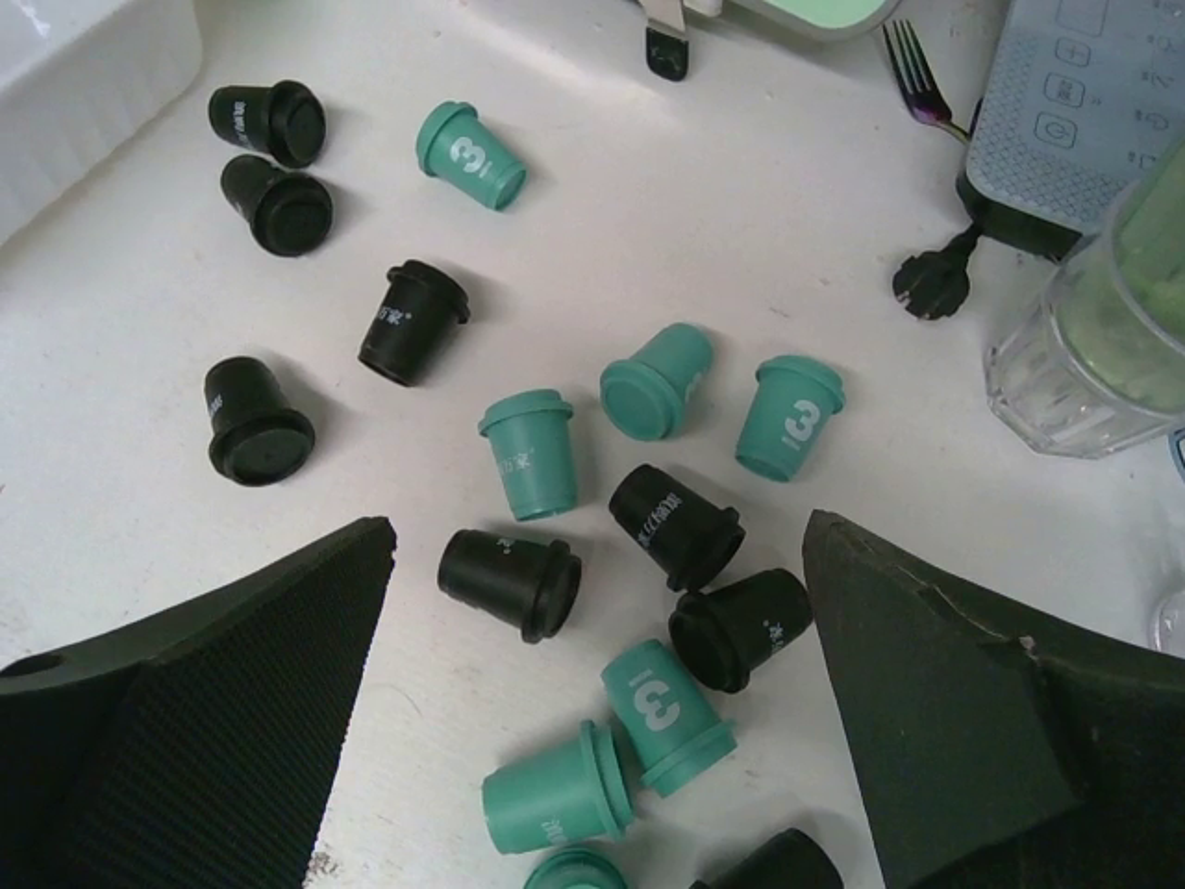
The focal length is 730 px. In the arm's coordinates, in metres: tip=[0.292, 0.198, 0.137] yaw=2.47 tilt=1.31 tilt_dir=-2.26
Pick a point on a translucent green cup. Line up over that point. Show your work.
Translucent green cup: pixel (1102, 315)
Where the gripper would land: (569, 644)
Gap right in the image ~ 0.177 m
Gap up in the image ~ 0.094 m
Image right, in the arm's axes = (cos(yaw), sin(yaw)) = (cos(2.47), sin(2.47)) = (-0.783, 0.622)
Image up, in the arm's axes = (-sin(yaw), cos(yaw)) = (-0.622, -0.783)
Move = gap right * image right + gap up * image up = 0.177 * (-0.783, 0.622) + 0.094 * (-0.622, -0.783) = (-0.197, 0.036) m
Target = tip + move = (0.292, 0.198) + (-0.197, 0.036) = (0.095, 0.234) m
Length of the move = sqrt((-0.197)**2 + 0.036**2) = 0.200 m
Lined up before the move (within 0.02 m)? 0.200 >= 0.02, so no
